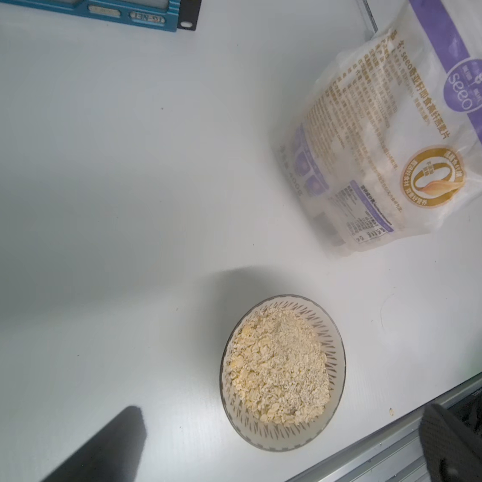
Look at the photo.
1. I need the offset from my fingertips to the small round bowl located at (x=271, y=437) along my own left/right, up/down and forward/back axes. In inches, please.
0.3 in to the left / 5.5 in down / 3.2 in forward
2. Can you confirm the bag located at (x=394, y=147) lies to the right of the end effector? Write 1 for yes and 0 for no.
1
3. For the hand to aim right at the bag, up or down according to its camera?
up
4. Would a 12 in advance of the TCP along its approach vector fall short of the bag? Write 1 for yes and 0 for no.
0
